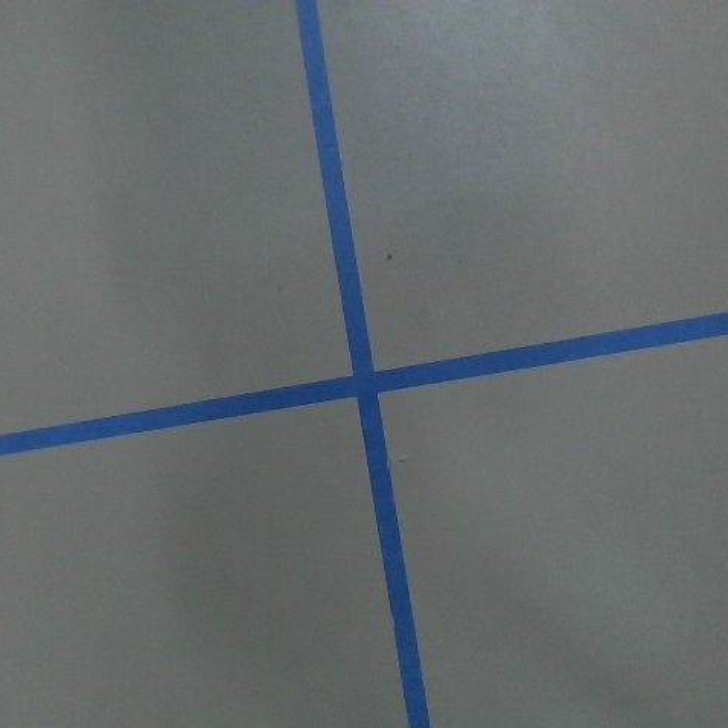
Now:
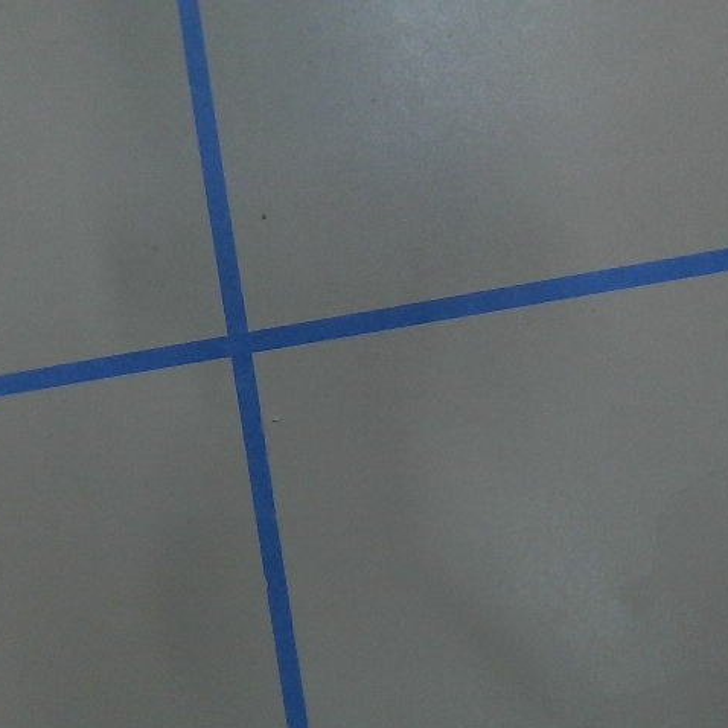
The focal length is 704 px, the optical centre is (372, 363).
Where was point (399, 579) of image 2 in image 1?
[527, 618]
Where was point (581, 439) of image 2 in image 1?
[712, 479]
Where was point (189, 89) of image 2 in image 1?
[313, 130]
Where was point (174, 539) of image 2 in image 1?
[301, 577]
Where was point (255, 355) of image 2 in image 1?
[380, 395]
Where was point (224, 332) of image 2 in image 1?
[350, 372]
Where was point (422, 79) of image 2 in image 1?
[549, 119]
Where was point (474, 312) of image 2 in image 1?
[603, 352]
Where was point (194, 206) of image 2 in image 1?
[319, 247]
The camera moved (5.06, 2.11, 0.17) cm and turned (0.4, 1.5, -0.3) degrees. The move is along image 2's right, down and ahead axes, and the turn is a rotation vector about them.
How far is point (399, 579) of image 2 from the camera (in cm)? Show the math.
Match in image 1: (527, 618)
Lens distortion: small
Without the rotation = (527, 618) rotated by (-0.4, -1.5, 0.3) degrees = (507, 623)
Disparity in x = 507 − 399 = 108 px
Pixels from centre = 507 − 372 = 135 px
Depth = (focal length × move right − pixels from centre × move ahead) / disparity = (704 × 5.06 − 135 × 0.17) / 108 = (3562.24 − 22.95) / 108 = 3539.29 / 108 = 32.8 cm
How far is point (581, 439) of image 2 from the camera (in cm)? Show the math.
Match in image 1: (712, 479)
Lens distortion: small
Without the rotation = (712, 479) rotated by (-0.4, -1.5, 0.3) degrees = (689, 484)
Disparity in x = 689 − 581 = 108 px
Pixels from centre = 689 − 372 = 317 px
Depth = (focal length × move right − pixels from centre × move ahead) / disparity = (704 × 5.06 − 317 × 0.17) / 108 = (3562.24 − 53.89) / 108 = 3508.35 / 108 = 32.5 cm
